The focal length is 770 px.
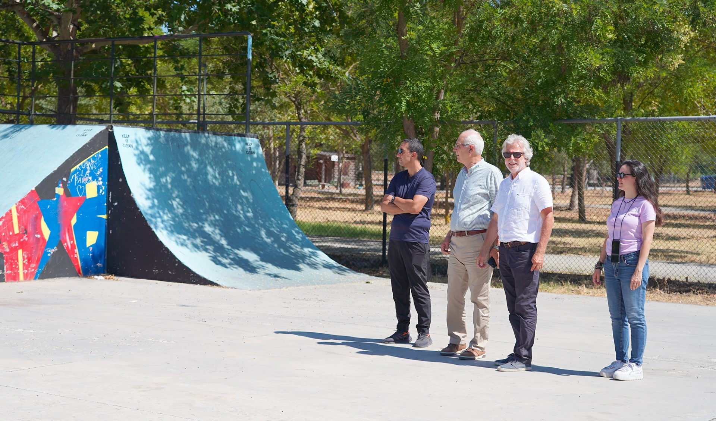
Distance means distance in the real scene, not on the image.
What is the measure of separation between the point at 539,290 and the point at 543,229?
5.30 meters

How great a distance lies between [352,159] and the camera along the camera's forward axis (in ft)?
206

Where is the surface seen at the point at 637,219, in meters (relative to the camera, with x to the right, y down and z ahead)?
(2.04, 0.06, 5.64)

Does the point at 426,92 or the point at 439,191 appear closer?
the point at 426,92

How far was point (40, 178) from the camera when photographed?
33.9ft

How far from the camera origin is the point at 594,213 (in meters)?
31.0

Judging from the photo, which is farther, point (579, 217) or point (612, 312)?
point (579, 217)

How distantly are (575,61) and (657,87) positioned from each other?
11011 mm

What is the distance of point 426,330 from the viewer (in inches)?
267

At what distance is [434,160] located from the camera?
12109mm

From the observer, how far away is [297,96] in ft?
83.1

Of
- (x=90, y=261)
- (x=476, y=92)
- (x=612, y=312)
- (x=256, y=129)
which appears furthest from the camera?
(x=256, y=129)

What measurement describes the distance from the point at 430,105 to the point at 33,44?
7.05 meters

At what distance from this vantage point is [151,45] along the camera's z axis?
17.6 m

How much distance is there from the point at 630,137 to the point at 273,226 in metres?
10.7

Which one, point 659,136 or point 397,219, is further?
point 659,136

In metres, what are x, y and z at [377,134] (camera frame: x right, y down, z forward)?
(0.31, -1.22, 12.37)

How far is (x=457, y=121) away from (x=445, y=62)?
1.10m

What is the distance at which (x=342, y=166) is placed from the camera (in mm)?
56312

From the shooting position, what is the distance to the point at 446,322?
24.2ft

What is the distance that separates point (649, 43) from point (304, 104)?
16437 millimetres

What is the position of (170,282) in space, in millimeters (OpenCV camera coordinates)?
(-2518, 967, 10383)

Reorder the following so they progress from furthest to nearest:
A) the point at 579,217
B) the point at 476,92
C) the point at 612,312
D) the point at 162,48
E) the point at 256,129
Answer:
the point at 256,129, the point at 579,217, the point at 162,48, the point at 476,92, the point at 612,312
